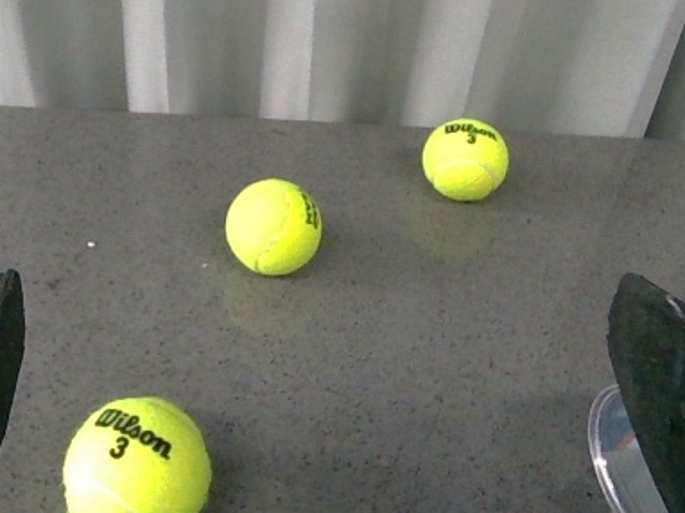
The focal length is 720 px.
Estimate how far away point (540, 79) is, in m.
0.705
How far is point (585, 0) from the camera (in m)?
0.659
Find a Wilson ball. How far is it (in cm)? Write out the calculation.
Position in the image: (135, 474)
Endpoints: (61, 476), (212, 476)
Size in the image = 212 - 61 = 151 px
Physical size ~ 6.9 cm
Depth = focal length * physical size / size in the image = 720 * 6.9 / 151 = 32.9 cm
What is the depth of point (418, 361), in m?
0.451
